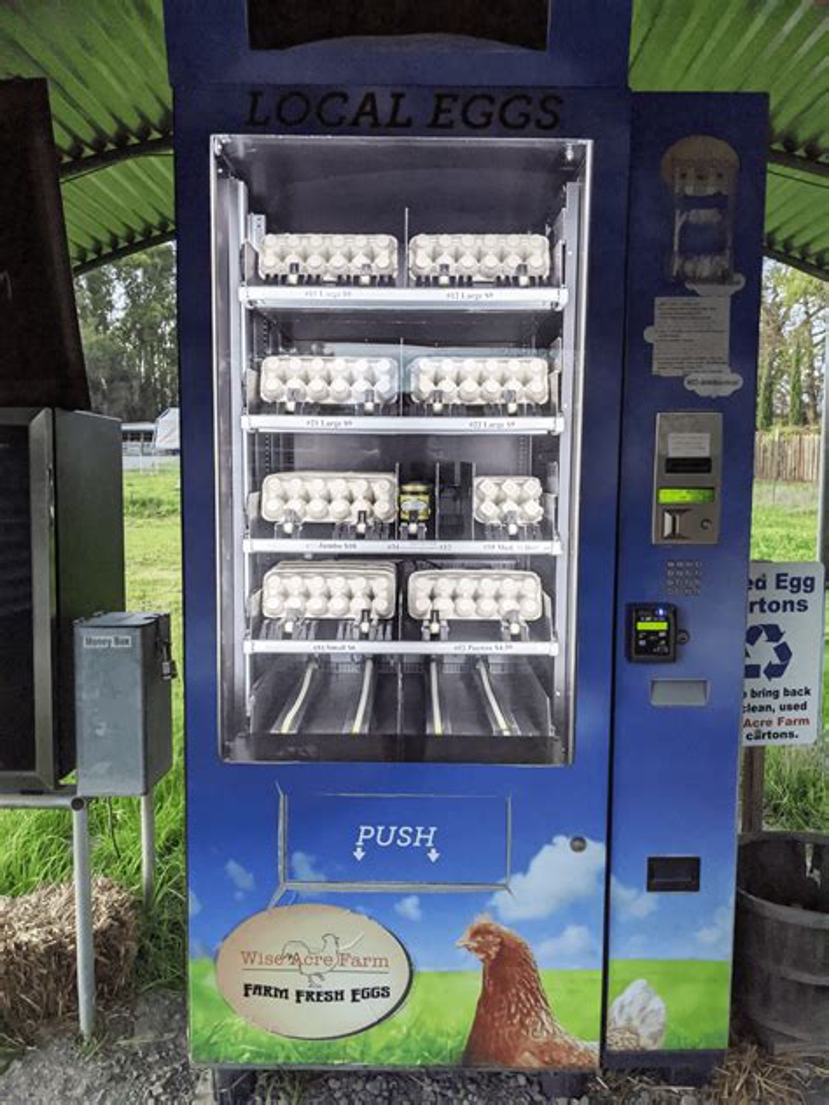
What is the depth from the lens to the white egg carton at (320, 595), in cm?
241.8
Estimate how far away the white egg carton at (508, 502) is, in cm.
241.8
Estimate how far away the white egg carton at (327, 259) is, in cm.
231.2
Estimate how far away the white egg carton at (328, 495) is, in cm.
239.6
